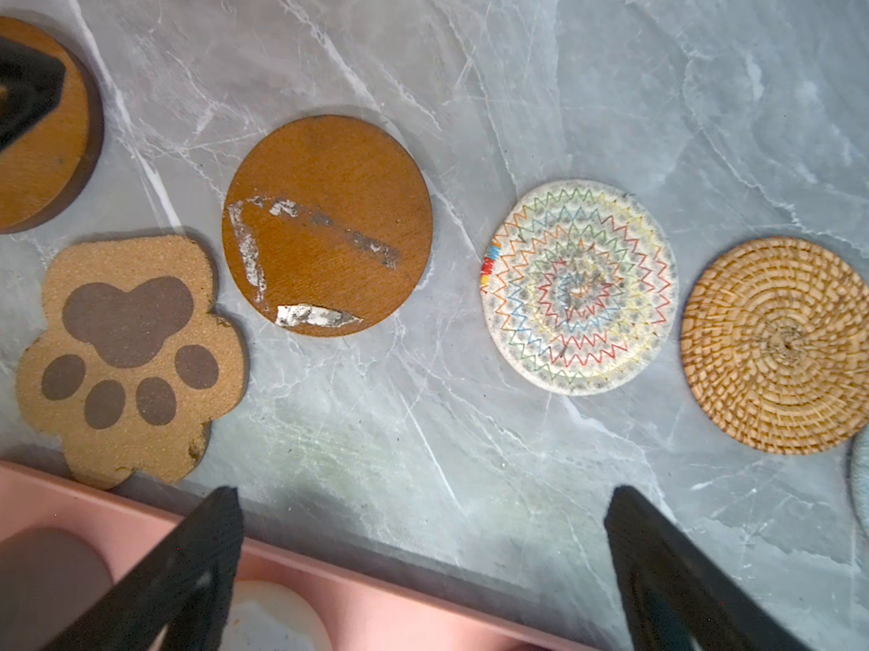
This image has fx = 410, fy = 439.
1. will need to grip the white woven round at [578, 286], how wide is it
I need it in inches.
about 4.1 in
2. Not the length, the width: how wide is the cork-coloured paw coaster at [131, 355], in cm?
about 11.9 cm
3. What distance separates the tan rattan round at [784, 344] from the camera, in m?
about 0.218 m
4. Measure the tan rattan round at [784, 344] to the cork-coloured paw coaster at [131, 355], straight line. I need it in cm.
about 34.5 cm
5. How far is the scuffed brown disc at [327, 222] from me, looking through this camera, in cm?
about 21.4 cm
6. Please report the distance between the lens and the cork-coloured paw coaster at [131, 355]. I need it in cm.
about 21.6 cm
